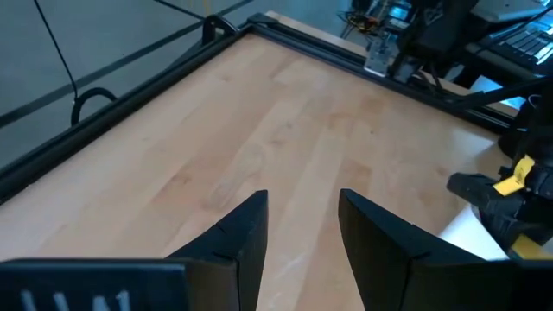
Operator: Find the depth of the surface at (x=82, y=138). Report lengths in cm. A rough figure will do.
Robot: 34 cm
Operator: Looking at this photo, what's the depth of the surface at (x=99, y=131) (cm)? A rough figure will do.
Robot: 36 cm
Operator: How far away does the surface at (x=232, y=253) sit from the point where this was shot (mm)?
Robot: 61 mm
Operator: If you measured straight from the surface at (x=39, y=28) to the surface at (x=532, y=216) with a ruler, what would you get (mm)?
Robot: 2916 mm
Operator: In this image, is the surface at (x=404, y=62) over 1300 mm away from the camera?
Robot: No
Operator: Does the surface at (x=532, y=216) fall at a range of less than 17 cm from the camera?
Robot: No
